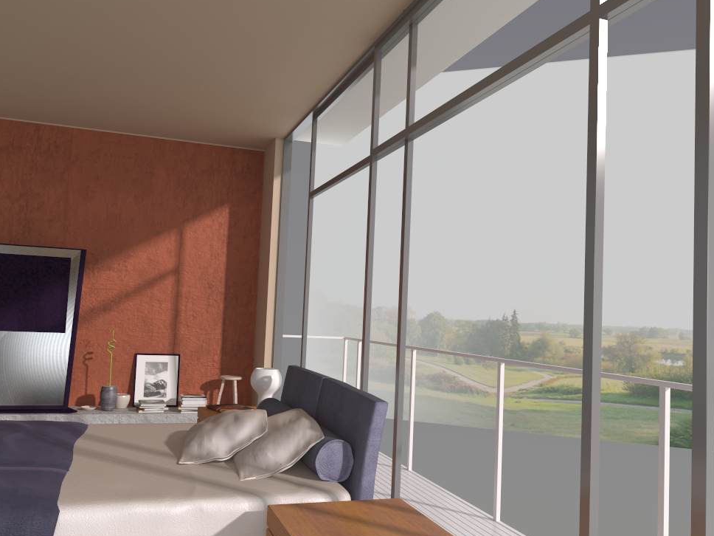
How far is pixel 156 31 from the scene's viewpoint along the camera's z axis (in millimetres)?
4395

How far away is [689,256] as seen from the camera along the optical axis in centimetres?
2077

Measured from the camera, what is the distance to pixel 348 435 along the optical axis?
3.10 meters

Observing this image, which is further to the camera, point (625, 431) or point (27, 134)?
point (625, 431)

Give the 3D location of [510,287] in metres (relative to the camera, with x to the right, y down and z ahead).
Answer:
(5.30, 0.68, 22.60)

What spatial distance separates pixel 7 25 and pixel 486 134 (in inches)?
804

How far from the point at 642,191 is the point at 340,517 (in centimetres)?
2145

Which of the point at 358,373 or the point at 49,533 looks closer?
the point at 49,533

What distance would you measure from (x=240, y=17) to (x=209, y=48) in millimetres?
598

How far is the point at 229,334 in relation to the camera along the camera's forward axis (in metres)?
7.23

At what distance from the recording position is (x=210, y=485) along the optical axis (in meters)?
2.76

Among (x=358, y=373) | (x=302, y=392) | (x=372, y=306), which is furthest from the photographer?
(x=372, y=306)

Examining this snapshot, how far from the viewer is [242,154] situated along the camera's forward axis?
7388mm

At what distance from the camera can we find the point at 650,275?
21107 millimetres

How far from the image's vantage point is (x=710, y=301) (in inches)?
71.8

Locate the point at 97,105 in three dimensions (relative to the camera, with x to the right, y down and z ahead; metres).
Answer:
(-2.41, -1.51, 6.06)

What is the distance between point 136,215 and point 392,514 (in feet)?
17.6

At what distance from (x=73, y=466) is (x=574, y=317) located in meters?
20.7

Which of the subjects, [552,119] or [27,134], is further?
[552,119]

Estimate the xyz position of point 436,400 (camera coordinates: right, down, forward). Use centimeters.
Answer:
(281, 469, 2314)

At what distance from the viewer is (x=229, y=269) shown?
7268mm

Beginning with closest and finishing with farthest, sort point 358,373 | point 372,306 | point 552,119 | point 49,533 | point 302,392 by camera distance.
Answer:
point 49,533 < point 302,392 < point 358,373 < point 552,119 < point 372,306

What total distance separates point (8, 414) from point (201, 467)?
3.84 m
